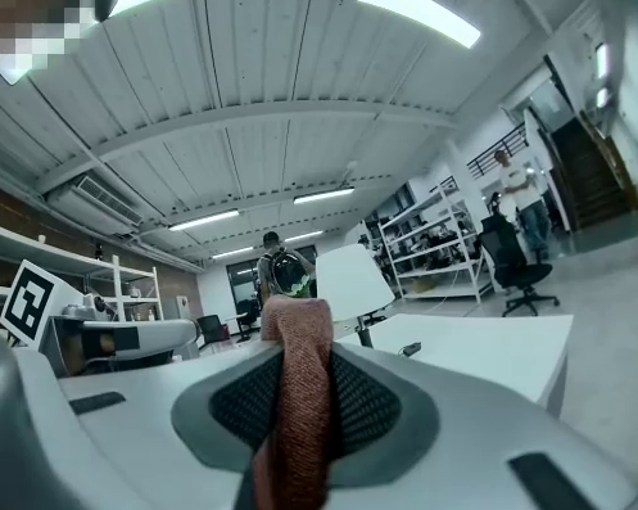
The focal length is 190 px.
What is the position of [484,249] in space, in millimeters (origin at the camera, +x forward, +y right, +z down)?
(2540, 2572, -65)

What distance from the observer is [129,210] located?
2.06 metres

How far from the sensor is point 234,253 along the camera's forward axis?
5.02 metres

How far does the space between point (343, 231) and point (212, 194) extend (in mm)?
3773

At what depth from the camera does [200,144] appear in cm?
186.7

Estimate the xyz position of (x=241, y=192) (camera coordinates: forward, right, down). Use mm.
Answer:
(3170, -1350, -1110)

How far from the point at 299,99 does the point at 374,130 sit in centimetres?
130.4

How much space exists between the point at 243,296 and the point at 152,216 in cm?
302.3

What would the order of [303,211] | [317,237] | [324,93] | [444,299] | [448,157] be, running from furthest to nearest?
[317,237]
[303,211]
[444,299]
[448,157]
[324,93]

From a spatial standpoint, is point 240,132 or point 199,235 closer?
point 240,132

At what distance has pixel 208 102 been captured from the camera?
1.39 metres

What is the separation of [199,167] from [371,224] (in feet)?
15.40

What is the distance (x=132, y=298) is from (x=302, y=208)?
3.77 meters

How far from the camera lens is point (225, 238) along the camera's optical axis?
192.13 inches

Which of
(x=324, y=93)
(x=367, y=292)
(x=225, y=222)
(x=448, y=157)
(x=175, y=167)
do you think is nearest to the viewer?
(x=367, y=292)

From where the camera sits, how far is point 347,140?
262.4 cm

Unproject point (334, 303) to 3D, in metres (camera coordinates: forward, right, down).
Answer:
(0.479, 0.039, 0.122)

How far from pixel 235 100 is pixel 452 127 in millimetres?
3114

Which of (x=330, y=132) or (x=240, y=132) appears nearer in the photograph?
(x=240, y=132)

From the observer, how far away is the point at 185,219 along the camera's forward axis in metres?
3.11

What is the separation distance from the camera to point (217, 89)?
4.238 ft

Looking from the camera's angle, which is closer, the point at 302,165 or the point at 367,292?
the point at 367,292

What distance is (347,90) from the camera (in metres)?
1.73
